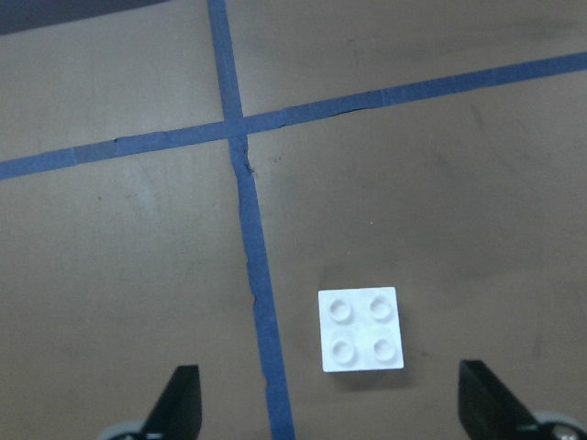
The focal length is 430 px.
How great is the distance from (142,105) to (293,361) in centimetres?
15.1

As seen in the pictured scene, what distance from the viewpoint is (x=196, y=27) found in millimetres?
235

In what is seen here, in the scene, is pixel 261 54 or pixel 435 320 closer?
pixel 435 320

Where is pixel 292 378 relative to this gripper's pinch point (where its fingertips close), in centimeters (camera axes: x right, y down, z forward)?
(-1.3, 1.2, 2.6)

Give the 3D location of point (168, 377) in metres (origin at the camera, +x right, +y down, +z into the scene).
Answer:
(-0.056, 0.070, 0.189)

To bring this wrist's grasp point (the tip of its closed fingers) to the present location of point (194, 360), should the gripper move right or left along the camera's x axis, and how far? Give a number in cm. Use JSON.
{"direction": "left", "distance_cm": 5.7}

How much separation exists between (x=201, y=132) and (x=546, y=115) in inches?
6.79

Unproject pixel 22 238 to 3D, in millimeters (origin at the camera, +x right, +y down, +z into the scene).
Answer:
(-135, 9, 210)

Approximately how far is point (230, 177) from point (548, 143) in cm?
15.6

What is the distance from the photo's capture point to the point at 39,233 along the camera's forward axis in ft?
0.689

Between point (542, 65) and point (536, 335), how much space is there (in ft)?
0.444

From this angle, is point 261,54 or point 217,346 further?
point 261,54

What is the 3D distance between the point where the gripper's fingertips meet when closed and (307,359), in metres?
0.029

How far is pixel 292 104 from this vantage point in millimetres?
220

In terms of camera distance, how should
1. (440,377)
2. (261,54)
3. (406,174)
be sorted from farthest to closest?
(261,54) > (406,174) > (440,377)

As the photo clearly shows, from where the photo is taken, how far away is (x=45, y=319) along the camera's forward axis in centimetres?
19.9

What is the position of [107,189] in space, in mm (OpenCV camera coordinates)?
(-94, -15, 214)

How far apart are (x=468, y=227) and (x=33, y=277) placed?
208 mm

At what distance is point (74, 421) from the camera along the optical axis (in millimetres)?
187

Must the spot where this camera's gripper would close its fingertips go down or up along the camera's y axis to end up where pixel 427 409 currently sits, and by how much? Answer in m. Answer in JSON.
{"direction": "down", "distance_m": 0.022}

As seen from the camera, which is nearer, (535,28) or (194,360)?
(194,360)

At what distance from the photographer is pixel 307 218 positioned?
204 millimetres

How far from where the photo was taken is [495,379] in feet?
0.428

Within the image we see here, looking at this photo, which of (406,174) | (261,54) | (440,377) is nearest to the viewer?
(440,377)

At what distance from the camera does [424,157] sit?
0.209 metres

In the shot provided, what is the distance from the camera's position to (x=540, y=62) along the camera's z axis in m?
0.218

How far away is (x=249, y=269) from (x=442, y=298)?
0.088 m
